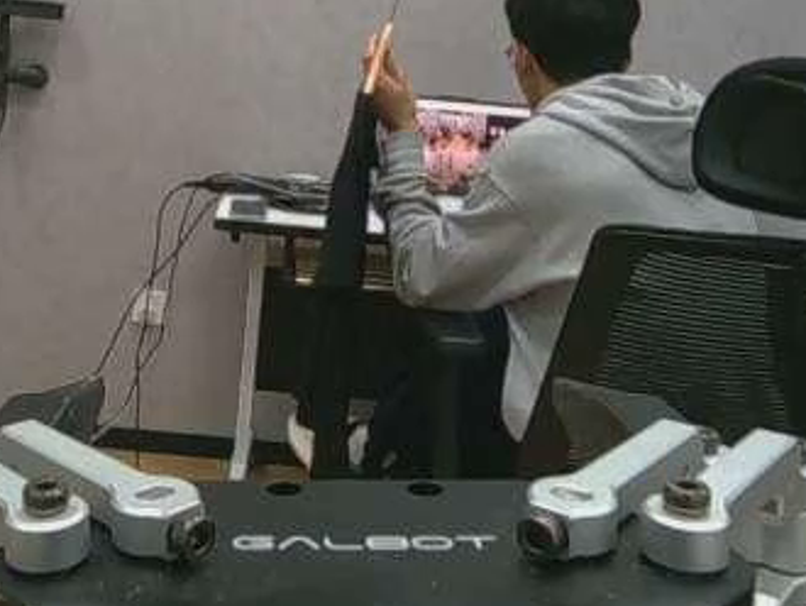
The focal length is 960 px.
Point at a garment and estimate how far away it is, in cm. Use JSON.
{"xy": [602, 157], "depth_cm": 129.7}
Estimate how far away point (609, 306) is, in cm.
107.7
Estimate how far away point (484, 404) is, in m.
1.422
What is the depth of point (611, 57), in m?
1.412
